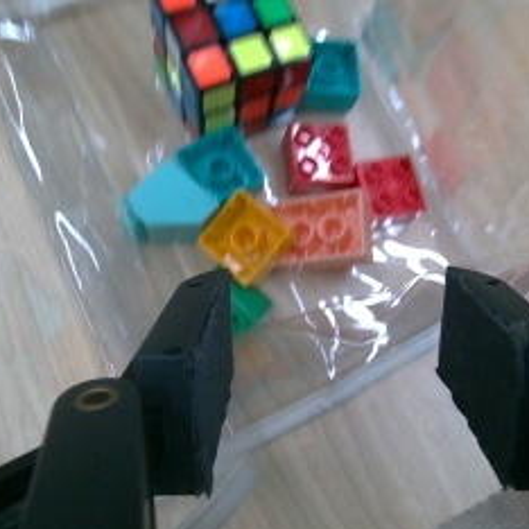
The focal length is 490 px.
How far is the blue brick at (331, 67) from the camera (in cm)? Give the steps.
Physical size ≈ 3.6 cm
Opposite edges: (331, 41), (331, 111)
Apparent size = 111 - 41 = 70 px
Distance = focal length * physical size / apparent size = 490 * 3.6 / 70 = 25.2 cm
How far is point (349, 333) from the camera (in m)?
0.248
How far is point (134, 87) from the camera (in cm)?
25.4
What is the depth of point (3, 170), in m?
0.231
